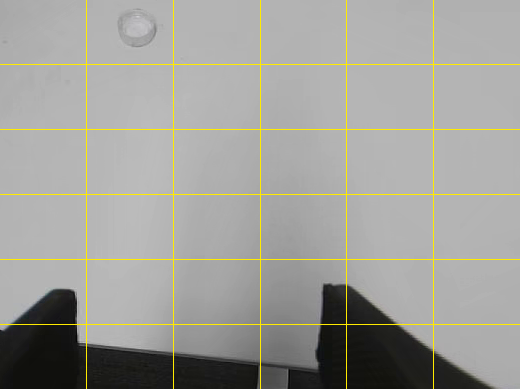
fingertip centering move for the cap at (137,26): left by 47 mm, up by 51 mm
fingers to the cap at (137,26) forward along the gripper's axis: 340 mm
